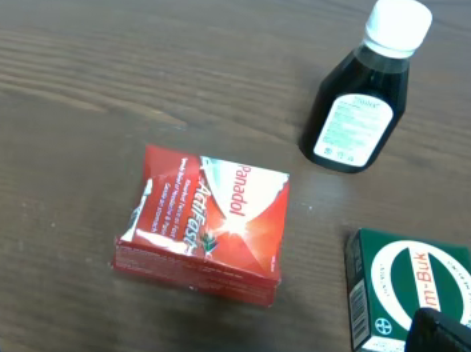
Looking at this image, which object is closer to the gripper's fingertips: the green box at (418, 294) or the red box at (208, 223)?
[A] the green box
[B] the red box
B
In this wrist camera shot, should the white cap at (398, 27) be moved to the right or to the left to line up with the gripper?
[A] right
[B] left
B
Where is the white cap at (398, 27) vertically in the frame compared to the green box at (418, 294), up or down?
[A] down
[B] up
B
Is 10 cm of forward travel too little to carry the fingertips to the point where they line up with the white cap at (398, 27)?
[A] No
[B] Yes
B
